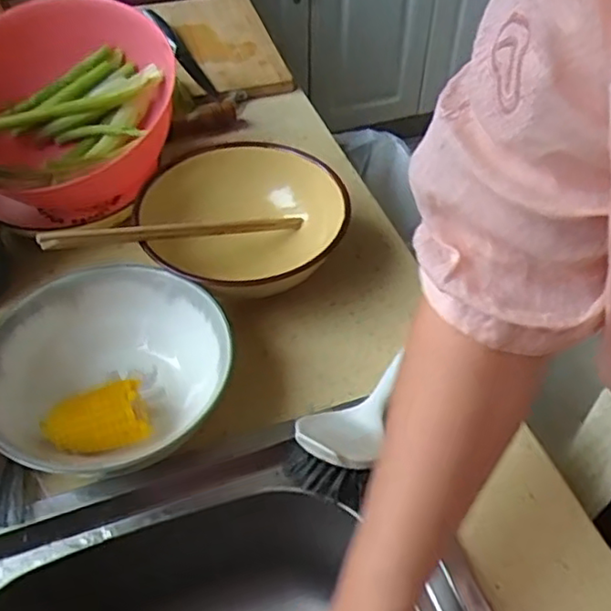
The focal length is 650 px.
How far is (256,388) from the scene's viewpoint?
20.18 inches

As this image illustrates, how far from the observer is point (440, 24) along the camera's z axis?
72.15 inches

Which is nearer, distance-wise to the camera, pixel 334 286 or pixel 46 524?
pixel 46 524

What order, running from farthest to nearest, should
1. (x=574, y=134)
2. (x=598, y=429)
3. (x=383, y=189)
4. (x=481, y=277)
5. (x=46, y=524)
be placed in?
1. (x=383, y=189)
2. (x=598, y=429)
3. (x=46, y=524)
4. (x=481, y=277)
5. (x=574, y=134)

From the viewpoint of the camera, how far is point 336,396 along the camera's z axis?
51.9 cm

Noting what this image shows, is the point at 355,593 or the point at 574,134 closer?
the point at 574,134

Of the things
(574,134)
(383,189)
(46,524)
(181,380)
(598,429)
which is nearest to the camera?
(574,134)

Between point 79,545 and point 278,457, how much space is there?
0.148m

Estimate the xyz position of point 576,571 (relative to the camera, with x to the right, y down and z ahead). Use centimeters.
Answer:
(18.1, 17.7, 43.6)

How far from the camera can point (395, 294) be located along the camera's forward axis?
592 millimetres

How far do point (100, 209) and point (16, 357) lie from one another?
0.187 metres

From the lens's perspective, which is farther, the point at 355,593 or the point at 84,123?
the point at 84,123

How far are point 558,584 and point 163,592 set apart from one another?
1.023 feet

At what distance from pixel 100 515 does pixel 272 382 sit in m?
0.158

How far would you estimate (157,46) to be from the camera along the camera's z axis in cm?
58.3

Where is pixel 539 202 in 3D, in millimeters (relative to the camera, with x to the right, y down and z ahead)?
(97, -43, 272)

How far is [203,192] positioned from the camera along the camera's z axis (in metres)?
0.579

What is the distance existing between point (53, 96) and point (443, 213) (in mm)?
419

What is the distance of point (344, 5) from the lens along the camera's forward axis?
1.702m

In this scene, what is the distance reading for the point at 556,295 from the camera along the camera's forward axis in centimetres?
31.8

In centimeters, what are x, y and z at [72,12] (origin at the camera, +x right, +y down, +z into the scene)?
(-19.8, -24.9, 55.5)

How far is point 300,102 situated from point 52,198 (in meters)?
0.310

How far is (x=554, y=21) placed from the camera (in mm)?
234
